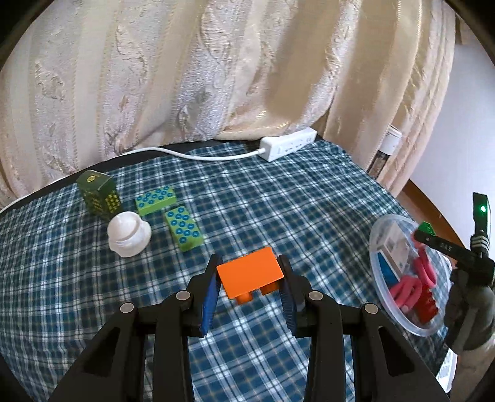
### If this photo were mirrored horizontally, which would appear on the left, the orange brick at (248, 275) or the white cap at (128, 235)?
the orange brick

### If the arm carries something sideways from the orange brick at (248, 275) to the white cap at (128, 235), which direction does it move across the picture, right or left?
left

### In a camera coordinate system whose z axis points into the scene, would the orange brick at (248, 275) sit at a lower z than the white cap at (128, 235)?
yes

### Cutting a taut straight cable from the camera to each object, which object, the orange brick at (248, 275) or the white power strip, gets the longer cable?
the white power strip

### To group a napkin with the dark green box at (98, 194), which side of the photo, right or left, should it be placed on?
left

